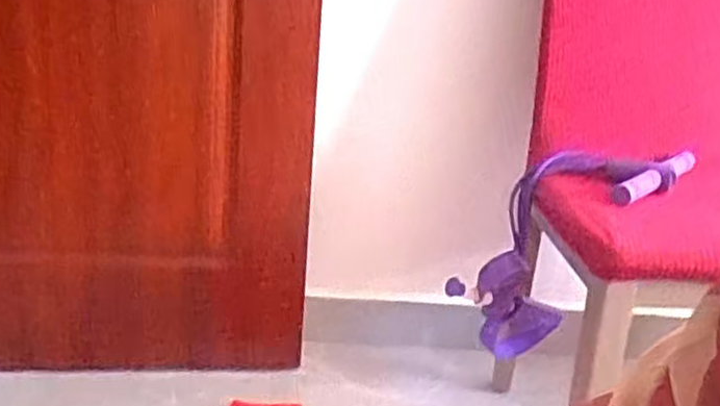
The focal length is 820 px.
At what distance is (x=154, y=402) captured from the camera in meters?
1.276

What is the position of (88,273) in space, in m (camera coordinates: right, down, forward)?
(-0.453, 0.118, 1.381)

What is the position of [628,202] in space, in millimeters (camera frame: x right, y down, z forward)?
(363, -1, 1098)

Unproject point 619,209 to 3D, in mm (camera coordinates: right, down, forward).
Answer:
(348, 9, 1089)

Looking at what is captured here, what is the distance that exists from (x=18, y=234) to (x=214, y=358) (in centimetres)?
53.9

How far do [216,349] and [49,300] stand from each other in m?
0.372

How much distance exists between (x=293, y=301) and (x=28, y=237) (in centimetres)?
65.4

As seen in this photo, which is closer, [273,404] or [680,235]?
[680,235]

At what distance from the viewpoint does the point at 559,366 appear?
4.762 feet

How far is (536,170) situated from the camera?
4.136ft

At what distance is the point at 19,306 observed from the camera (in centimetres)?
139.7

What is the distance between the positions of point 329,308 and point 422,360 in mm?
199

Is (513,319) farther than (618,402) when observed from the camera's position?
Yes

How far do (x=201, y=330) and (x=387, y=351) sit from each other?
38.2 cm

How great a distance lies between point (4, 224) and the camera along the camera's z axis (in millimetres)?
1270

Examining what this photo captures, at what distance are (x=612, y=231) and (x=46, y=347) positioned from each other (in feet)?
3.352

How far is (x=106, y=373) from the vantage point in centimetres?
133.0

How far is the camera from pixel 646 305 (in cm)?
96.3

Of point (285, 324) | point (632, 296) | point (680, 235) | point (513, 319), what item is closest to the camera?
point (632, 296)

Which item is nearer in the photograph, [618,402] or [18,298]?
[618,402]

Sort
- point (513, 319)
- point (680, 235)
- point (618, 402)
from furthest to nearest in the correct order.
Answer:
point (513, 319) → point (680, 235) → point (618, 402)

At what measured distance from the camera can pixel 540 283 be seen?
1.474m

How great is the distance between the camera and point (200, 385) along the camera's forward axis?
1.340 metres
